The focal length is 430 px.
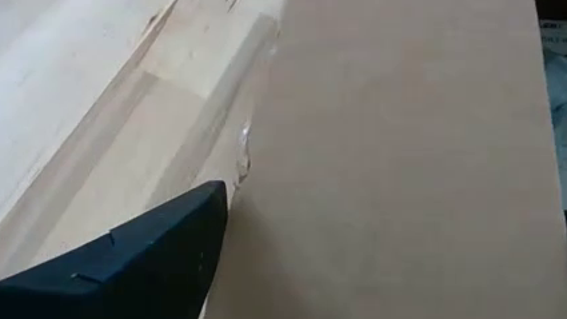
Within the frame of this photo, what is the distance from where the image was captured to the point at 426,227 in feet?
0.273

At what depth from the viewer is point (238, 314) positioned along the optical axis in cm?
8.5

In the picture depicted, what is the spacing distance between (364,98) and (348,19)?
0.080ft

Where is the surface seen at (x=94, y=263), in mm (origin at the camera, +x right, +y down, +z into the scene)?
(-28, 15, 68)

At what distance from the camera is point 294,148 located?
0.316ft

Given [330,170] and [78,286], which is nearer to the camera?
[78,286]

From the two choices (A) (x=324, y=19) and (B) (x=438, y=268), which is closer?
(B) (x=438, y=268)

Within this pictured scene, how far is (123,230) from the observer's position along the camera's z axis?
0.080 metres

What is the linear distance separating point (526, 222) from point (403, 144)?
0.028m

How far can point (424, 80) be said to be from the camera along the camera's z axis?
0.097 m

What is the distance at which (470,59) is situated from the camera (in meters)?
0.096

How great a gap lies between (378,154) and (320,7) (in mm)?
45

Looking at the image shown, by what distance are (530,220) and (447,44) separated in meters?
0.045

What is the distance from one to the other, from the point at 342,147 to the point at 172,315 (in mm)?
47

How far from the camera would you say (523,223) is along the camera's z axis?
7.9 centimetres

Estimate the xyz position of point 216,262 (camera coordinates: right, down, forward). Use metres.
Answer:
(-0.015, 0.023, 0.099)

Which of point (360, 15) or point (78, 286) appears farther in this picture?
point (360, 15)

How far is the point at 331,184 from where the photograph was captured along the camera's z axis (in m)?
0.091

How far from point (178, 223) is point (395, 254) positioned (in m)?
0.042

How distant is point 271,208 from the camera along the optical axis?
0.092 metres

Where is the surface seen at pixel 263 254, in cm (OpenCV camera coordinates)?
(-0.4, 1.9, 8.9)
